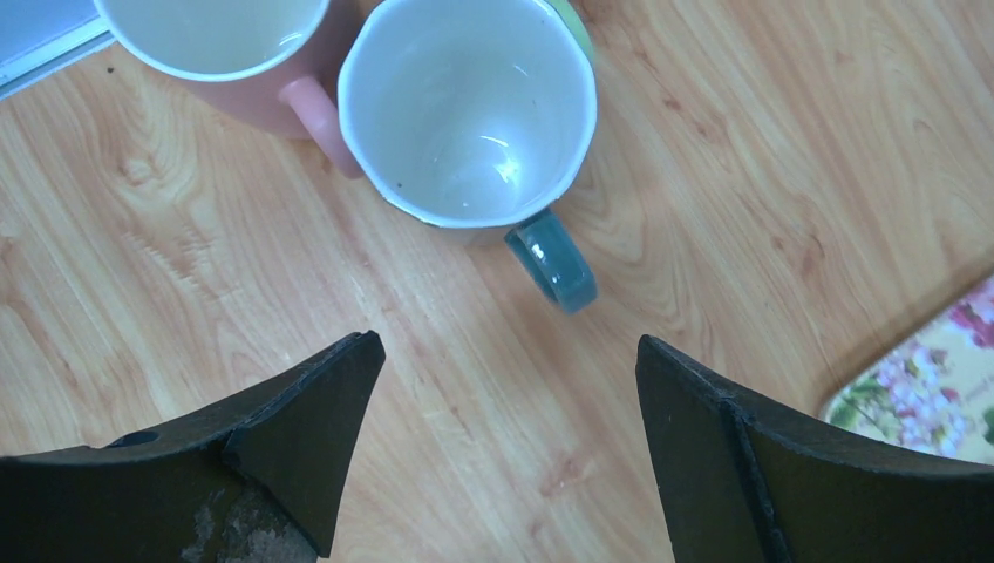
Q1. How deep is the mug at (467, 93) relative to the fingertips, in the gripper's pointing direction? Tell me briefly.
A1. Estimated 11.8 centimetres.

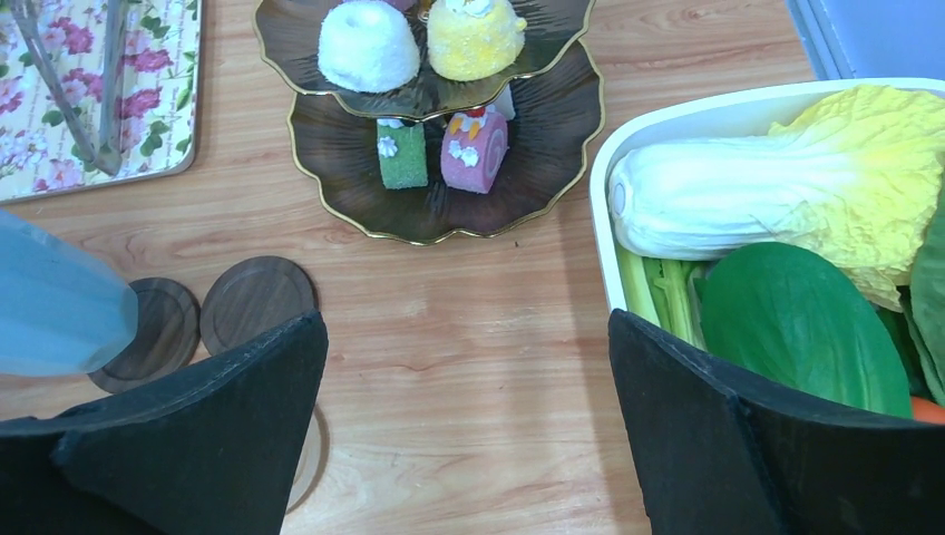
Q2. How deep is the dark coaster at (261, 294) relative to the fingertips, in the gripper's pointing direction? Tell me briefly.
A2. Estimated 13.3 centimetres.

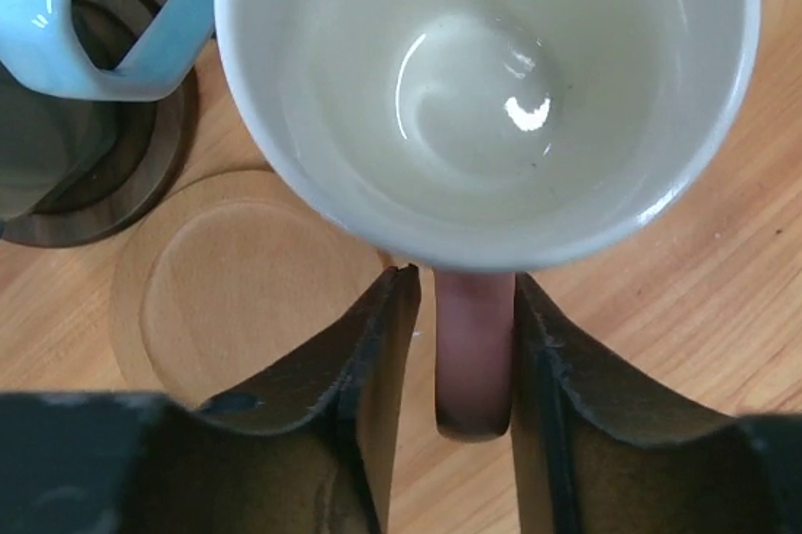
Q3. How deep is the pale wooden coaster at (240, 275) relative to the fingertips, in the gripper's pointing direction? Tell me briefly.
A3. Estimated 2.9 centimetres.

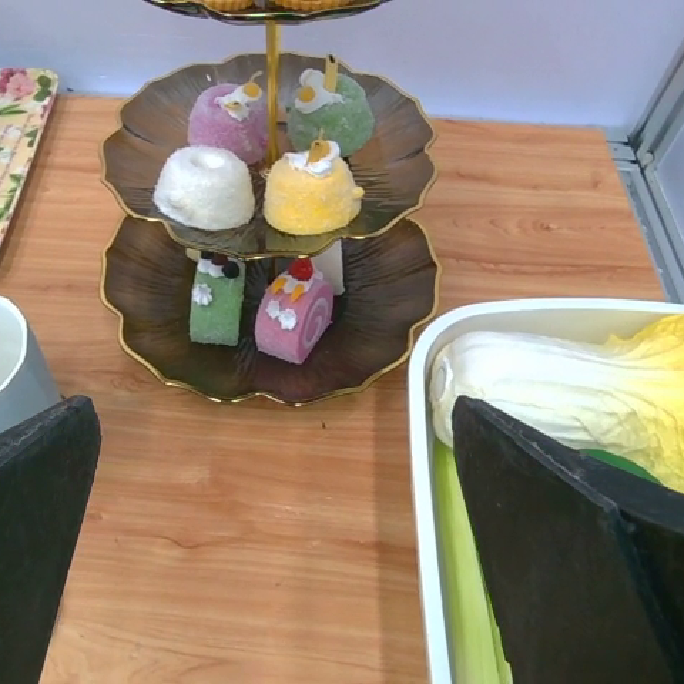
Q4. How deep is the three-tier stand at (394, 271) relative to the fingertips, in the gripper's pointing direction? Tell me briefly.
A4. Estimated 25.8 centimetres.

